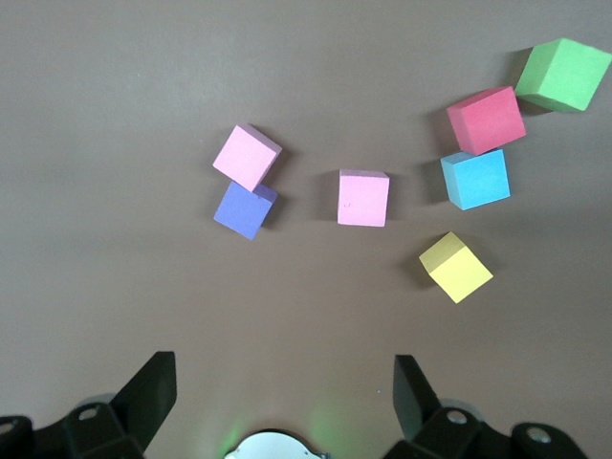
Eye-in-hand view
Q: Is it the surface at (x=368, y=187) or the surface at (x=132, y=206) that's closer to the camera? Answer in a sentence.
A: Looking at the surface at (x=368, y=187) and the surface at (x=132, y=206), what sits nearer the lens is the surface at (x=368, y=187).
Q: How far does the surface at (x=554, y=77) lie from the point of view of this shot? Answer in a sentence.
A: The camera sees the surface at (x=554, y=77) at a depth of 0.410 m.
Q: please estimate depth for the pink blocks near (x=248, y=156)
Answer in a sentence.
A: In this image, the depth of the pink blocks near (x=248, y=156) is roughly 0.458 m.
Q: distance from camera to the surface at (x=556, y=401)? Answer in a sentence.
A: The surface at (x=556, y=401) appears at a camera distance of 0.611 m.
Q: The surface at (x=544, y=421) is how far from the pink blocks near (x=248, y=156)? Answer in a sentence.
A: The straight-line distance between the pink blocks near (x=248, y=156) and the surface at (x=544, y=421) is 0.653 m.
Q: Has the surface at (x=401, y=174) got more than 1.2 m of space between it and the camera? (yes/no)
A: no
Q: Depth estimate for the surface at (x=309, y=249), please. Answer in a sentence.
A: The distance between the lens and the surface at (x=309, y=249) is 0.556 m.
